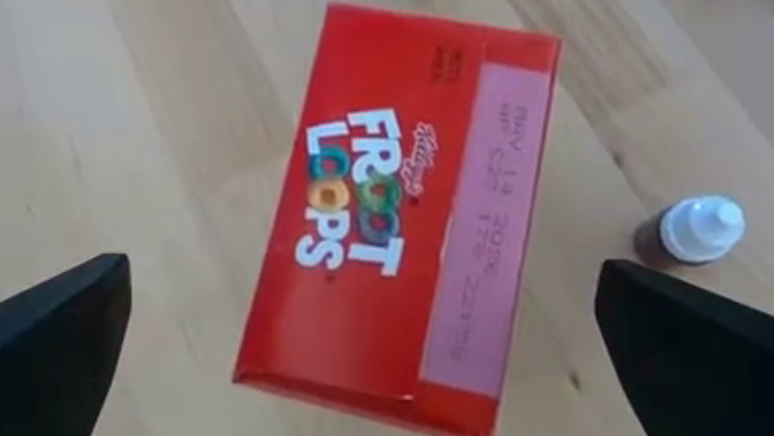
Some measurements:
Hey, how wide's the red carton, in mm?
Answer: 41 mm.
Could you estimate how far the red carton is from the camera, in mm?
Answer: 104 mm.
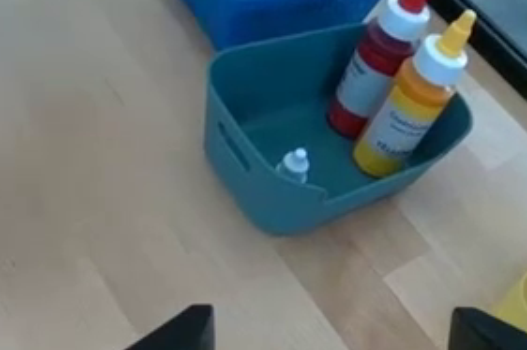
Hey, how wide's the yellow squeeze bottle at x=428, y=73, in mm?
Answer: 31 mm.
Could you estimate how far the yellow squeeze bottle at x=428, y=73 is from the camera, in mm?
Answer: 338 mm.
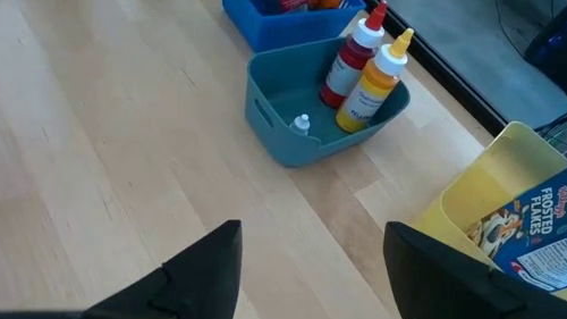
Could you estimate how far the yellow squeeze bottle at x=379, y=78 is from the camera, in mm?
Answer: 338 mm.
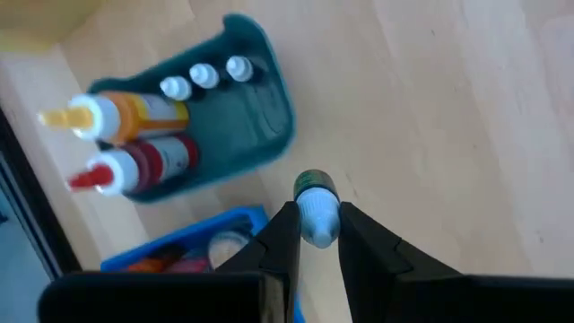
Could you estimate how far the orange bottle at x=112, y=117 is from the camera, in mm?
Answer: 184 mm.
